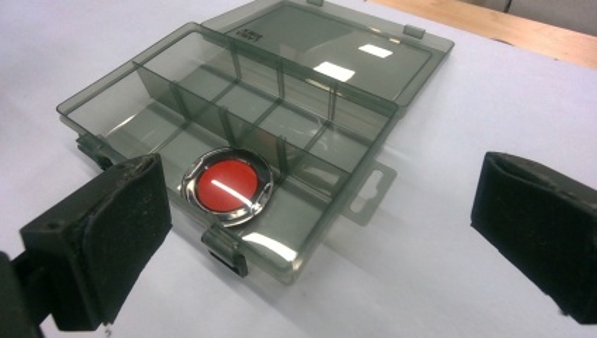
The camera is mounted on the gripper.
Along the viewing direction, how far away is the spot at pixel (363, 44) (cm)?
30.2
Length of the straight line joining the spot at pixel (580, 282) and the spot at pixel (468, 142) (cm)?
19.1
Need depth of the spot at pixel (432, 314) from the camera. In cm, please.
16.5
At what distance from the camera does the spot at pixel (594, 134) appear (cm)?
22.7
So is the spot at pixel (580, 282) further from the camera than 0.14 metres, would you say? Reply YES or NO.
NO
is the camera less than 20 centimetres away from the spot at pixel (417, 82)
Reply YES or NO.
NO
